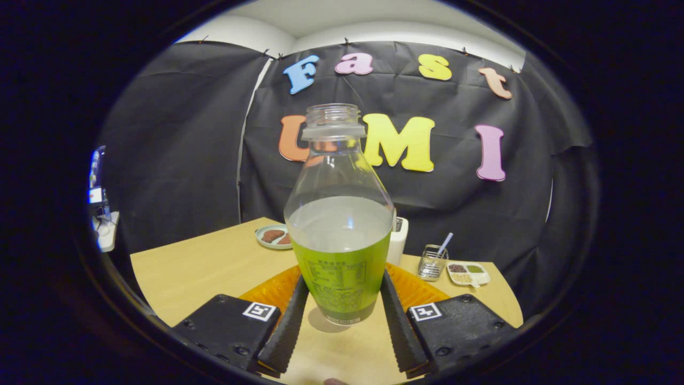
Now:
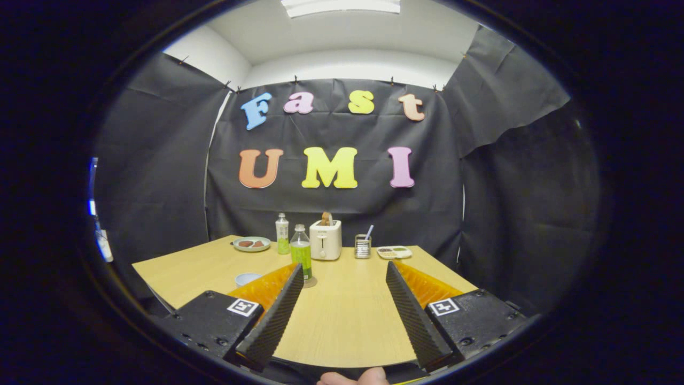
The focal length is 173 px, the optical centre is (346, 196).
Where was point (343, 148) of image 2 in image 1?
[416, 117]
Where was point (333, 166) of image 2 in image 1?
[402, 140]
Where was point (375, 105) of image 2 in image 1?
[453, 72]
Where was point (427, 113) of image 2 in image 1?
[514, 93]
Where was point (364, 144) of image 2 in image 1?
[442, 116]
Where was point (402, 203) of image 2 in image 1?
[487, 202]
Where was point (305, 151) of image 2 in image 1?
[365, 117]
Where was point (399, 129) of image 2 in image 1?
[486, 104]
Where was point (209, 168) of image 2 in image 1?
[245, 137]
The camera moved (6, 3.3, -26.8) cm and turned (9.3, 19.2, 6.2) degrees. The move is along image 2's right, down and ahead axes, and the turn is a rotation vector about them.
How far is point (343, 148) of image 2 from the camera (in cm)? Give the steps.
Same point in image 1: (416, 117)
Lens distortion: too large to triangulate
Depth by eye ≈ 102.0 cm
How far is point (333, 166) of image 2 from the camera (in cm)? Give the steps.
Same point in image 1: (402, 140)
Lens distortion: too large to triangulate
Depth by eye ≈ 100.7 cm
